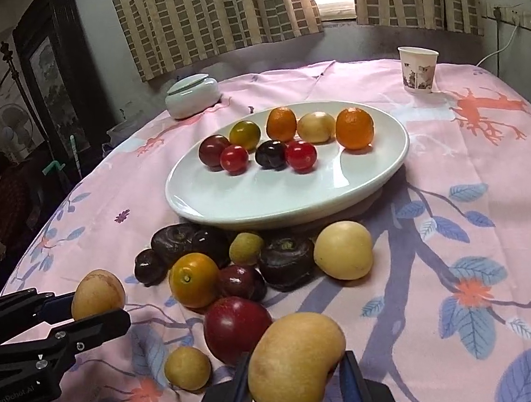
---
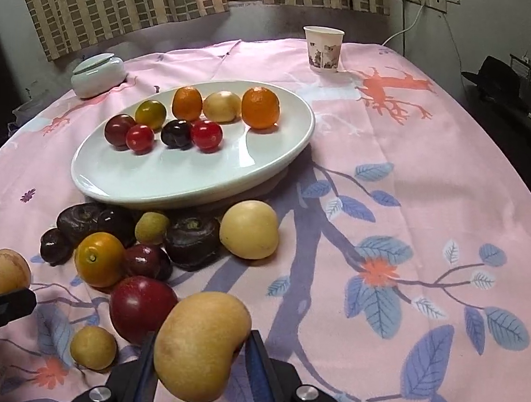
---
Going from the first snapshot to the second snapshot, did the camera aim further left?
no

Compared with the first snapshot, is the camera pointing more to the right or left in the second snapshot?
right

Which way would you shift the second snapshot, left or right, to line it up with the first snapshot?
right

